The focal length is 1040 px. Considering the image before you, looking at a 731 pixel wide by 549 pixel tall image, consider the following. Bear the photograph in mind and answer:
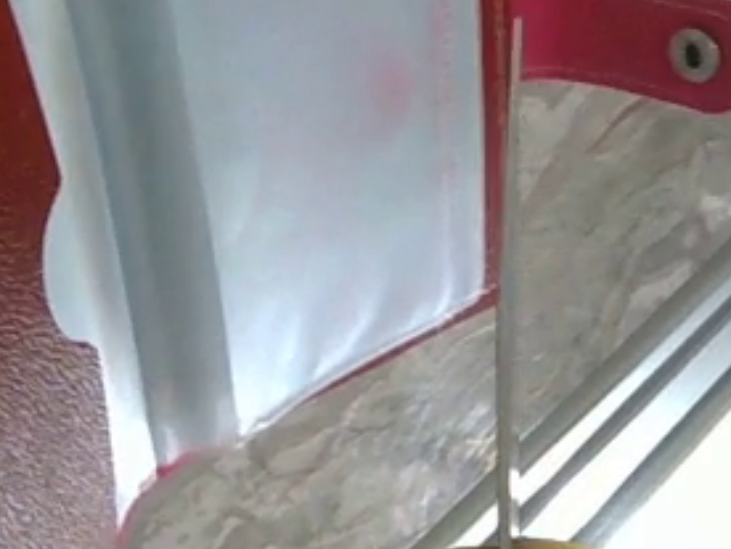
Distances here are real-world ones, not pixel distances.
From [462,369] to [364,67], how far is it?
79mm

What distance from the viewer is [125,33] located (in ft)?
0.47

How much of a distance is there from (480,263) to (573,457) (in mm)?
94

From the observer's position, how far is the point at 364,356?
0.625 ft

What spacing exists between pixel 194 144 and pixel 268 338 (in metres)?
0.04

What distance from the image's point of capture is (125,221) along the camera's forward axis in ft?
0.49

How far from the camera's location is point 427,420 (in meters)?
0.22

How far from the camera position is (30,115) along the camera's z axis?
13.1cm

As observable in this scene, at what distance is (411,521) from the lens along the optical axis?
232mm

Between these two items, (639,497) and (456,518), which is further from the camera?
(639,497)

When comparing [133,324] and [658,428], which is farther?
[658,428]

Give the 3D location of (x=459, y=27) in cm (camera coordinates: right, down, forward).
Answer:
(1.7, -4.3, 18.0)

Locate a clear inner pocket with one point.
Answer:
[292,80]

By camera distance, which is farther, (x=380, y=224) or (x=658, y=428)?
(x=658, y=428)

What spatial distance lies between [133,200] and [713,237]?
0.614ft

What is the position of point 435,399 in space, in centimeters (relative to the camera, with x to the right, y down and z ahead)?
(1.5, 2.6, 22.3)

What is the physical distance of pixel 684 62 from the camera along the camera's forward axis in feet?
0.58

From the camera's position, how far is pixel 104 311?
149 mm
